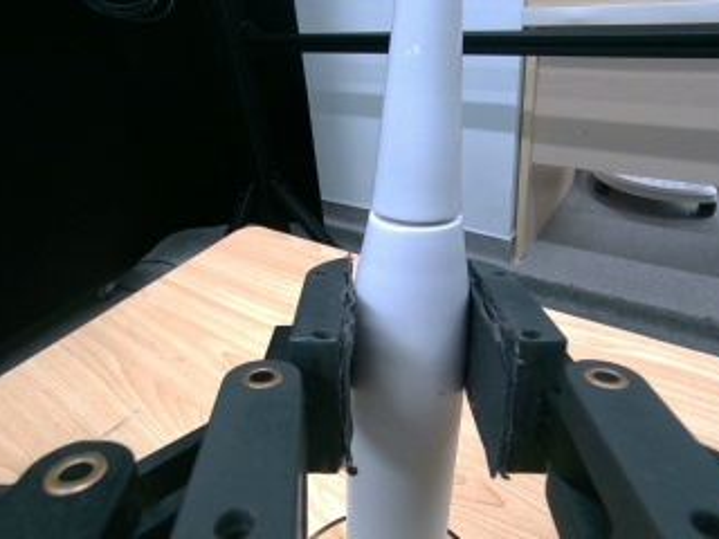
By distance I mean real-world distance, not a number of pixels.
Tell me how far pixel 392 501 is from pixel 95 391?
374 mm

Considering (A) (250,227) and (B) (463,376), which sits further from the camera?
(A) (250,227)

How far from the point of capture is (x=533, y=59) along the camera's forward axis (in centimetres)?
119.7

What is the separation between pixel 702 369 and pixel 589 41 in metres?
0.704

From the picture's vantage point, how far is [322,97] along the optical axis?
5.184 ft

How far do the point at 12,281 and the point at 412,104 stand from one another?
126.2cm

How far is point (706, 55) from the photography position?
762 millimetres

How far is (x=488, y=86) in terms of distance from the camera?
126.7 cm

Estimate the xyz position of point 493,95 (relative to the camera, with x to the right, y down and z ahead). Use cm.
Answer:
(35.1, -45.7, 127.4)

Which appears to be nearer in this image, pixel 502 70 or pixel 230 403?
pixel 230 403

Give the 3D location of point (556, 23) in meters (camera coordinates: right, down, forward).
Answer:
(0.439, -0.550, 1.078)

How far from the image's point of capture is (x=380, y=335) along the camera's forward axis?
9.0 cm

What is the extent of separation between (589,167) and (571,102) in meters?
0.175

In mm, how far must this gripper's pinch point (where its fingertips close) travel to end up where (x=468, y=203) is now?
1415

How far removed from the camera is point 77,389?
40.5 centimetres

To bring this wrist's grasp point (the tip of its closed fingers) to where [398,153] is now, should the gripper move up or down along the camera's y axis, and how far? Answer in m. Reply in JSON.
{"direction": "up", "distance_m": 0.026}

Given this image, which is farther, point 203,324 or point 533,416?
point 203,324

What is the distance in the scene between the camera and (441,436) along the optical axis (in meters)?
0.099

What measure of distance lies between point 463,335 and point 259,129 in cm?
140.1

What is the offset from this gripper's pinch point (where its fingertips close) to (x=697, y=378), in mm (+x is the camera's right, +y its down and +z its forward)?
(229, 71, 228)

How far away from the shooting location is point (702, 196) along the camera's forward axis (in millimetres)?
1514

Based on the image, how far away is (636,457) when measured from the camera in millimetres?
55

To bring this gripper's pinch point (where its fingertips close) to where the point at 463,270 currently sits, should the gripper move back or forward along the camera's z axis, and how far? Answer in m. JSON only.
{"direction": "back", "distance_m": 0.022}

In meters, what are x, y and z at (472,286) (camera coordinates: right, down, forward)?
(0.022, 0.003, 0.095)

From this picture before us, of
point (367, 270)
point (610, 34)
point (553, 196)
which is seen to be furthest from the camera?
point (553, 196)

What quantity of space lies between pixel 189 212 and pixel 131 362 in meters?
1.066

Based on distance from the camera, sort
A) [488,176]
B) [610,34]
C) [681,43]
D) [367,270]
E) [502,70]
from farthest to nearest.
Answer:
[488,176]
[502,70]
[610,34]
[681,43]
[367,270]
